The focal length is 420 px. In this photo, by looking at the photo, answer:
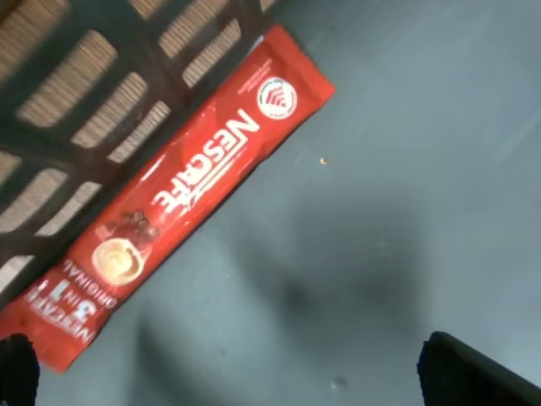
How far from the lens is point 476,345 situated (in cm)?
16.5

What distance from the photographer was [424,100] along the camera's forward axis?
167mm

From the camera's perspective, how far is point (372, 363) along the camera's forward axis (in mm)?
164

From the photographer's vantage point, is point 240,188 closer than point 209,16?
No

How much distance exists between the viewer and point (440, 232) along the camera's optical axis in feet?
0.544

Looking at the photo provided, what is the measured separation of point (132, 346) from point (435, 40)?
0.168 m

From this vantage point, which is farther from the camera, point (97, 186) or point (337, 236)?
point (337, 236)

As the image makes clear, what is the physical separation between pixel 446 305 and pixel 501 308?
20 mm

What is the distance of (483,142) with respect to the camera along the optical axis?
0.548 feet

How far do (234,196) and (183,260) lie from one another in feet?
0.106

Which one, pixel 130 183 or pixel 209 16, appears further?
pixel 130 183

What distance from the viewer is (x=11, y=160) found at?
0.100 metres

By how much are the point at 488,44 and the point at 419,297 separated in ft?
0.327

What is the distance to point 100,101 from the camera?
0.111m

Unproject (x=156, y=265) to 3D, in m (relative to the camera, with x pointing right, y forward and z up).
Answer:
(-0.044, 0.158, -0.024)

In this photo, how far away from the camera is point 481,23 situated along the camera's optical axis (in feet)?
0.551

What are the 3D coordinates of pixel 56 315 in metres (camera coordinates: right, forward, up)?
(-0.082, 0.154, -0.043)

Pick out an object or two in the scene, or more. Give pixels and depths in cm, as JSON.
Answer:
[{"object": "basket", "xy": [55, 131], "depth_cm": 10.5}, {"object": "red Nescafe sachet", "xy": [171, 200], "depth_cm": 15.5}]
